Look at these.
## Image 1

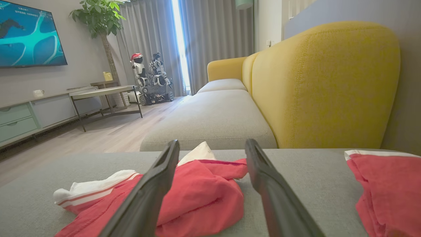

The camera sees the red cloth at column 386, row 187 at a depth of 18.6cm.
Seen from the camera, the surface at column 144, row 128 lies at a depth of 192.5cm.
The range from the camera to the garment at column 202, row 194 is 20.1cm.
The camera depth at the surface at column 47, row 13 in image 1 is 218.4cm.
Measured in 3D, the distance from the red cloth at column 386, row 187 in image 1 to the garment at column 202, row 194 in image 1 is 22.8cm.
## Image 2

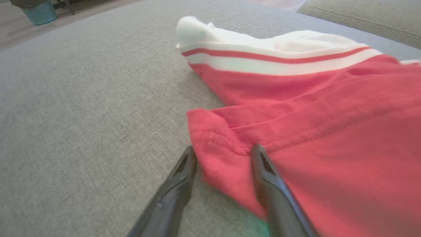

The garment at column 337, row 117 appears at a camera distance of 8.3cm.
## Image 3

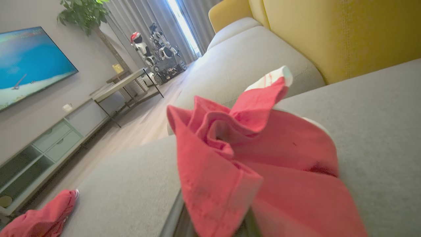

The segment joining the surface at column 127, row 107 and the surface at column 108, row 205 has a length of 303.8cm.
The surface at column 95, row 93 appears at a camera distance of 249.8cm.
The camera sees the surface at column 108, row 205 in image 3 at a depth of 30.9cm.
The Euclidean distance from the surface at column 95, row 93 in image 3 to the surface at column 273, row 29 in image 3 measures 266.8cm.
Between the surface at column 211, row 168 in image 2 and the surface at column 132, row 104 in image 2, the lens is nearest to the surface at column 211, row 168 in image 2.
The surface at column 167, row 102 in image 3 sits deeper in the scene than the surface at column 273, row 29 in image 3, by 107.6cm.
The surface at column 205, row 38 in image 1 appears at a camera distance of 355.2cm.
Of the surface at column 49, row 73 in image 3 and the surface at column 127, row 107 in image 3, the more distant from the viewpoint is the surface at column 127, row 107 in image 3.
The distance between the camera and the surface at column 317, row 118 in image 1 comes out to 49.6cm.
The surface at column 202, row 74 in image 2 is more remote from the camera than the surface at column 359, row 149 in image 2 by 7.3cm.
